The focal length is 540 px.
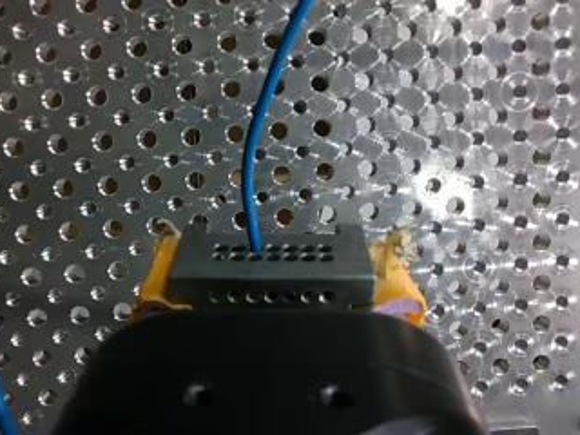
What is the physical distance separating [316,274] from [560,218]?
19.5cm

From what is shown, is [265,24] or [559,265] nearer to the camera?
[265,24]

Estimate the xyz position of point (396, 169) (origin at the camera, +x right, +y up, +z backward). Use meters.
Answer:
(0.050, 0.023, -0.260)

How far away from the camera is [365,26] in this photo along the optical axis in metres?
0.25

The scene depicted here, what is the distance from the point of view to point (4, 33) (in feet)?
0.79

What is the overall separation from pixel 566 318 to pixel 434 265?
0.07m

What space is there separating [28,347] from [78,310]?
3.1cm

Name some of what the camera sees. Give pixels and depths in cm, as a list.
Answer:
- black connector [269,263]: 12.0 cm

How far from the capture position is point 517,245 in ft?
0.87

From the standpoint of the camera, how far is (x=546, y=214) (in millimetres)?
266

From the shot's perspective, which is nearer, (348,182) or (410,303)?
(410,303)

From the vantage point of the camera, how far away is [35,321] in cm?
25.7

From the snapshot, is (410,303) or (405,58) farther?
(405,58)

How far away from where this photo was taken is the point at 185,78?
0.814 ft

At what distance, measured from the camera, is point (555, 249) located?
0.876 ft

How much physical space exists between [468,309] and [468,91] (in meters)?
0.10

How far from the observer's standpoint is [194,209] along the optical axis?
255 mm

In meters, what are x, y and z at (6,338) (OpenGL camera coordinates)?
(-0.136, -0.058, -0.257)
